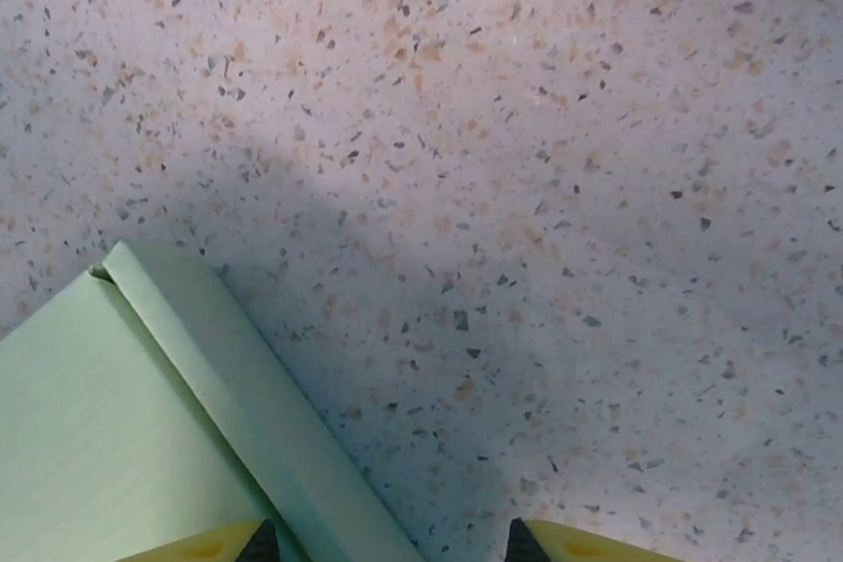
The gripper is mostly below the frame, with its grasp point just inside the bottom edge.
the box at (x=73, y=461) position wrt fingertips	Left: 0.054 metres, up: 0.010 metres, forward: 0.009 metres.
